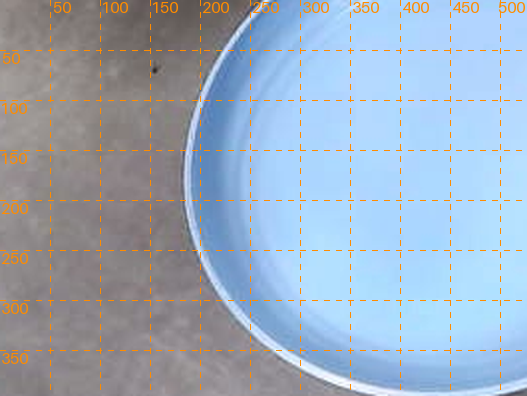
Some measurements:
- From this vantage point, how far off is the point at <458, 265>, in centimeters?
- Around 33 centimeters
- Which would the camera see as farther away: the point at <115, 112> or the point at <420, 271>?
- The point at <115, 112>
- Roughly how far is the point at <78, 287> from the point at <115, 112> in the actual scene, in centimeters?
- Around 8 centimeters
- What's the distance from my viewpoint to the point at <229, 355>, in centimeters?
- Around 35 centimeters
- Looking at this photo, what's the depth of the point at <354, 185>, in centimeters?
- Around 35 centimeters
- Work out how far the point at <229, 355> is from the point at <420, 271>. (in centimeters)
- Around 8 centimeters
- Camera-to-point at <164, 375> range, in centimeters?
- Around 35 centimeters
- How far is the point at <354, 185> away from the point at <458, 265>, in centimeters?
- Around 5 centimeters
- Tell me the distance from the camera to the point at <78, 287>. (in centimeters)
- Around 38 centimeters
